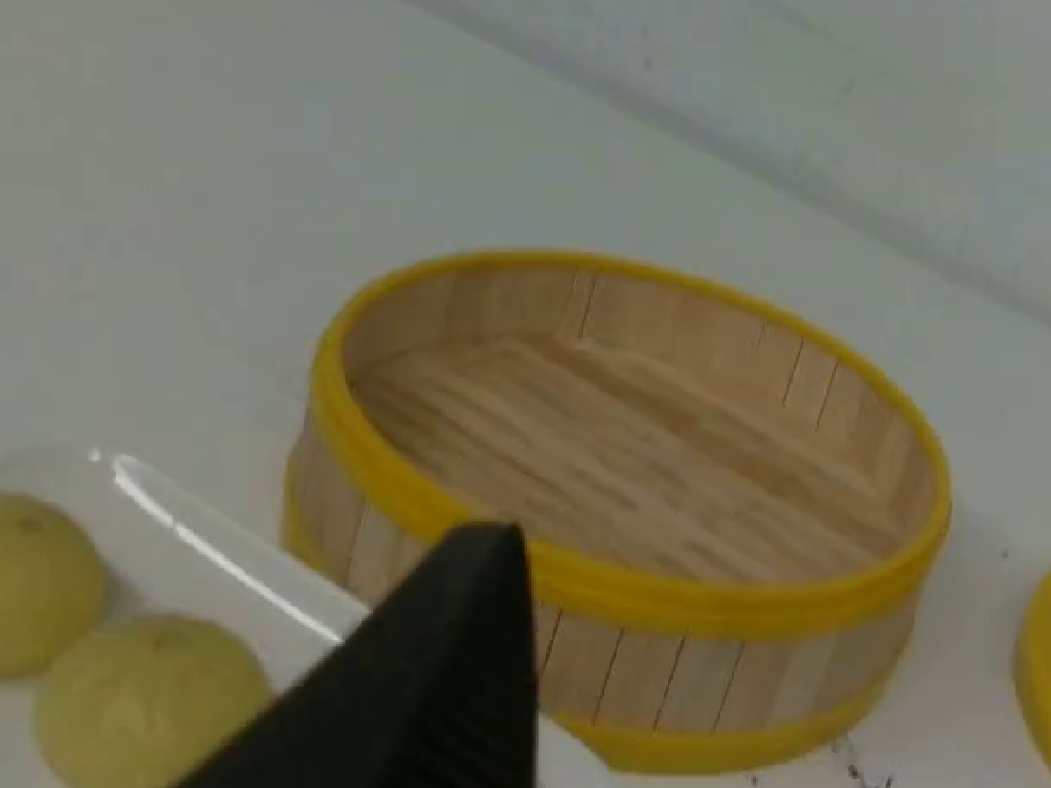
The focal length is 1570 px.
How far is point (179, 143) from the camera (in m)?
0.79
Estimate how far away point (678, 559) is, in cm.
52.8
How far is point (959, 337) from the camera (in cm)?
84.3
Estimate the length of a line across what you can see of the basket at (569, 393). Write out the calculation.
Actual span ~ 22.4 cm
Edge pixels: (348, 304), (892, 664)
Apparent span = sqrt((892 - 348)**2 + (664 - 304)**2) = 652 px
